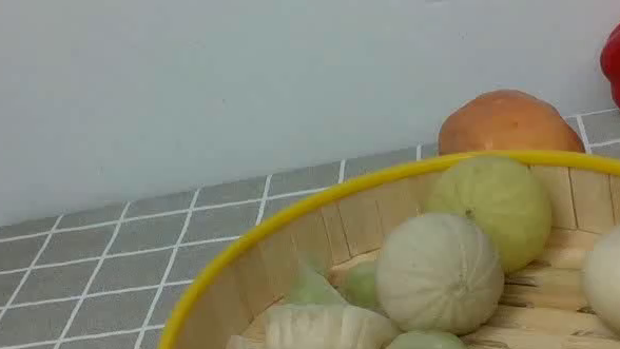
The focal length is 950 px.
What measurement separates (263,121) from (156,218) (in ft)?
0.29

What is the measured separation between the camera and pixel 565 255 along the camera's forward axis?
1.326ft

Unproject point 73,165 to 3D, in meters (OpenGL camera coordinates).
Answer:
(-0.151, 0.006, -0.607)

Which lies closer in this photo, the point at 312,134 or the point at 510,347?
the point at 510,347

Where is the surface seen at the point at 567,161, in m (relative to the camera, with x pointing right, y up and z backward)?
(0.107, 0.005, -0.400)

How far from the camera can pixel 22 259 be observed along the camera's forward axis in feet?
1.88

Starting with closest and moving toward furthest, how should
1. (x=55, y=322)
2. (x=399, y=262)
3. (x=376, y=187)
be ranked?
(x=399, y=262) → (x=376, y=187) → (x=55, y=322)

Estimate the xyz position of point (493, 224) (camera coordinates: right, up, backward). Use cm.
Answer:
(7.4, -2.0, -38.2)

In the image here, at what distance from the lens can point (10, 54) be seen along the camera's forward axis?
573mm

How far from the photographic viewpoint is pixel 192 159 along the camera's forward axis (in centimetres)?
60.1

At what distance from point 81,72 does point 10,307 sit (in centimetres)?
14.7

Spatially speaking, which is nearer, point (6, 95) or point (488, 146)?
point (488, 146)

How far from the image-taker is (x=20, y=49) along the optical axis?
1.871ft

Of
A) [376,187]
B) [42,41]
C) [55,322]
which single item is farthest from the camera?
[42,41]

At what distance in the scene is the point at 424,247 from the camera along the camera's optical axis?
0.36 metres

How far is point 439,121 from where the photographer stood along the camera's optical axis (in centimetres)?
57.9

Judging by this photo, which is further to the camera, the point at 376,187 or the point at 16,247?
the point at 16,247

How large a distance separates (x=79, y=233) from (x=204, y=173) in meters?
0.09

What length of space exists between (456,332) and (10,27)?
1.121ft

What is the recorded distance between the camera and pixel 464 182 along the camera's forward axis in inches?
15.55

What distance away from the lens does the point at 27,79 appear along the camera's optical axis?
0.58 metres

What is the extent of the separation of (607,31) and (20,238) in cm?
37.5

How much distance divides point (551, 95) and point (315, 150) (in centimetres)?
14.5
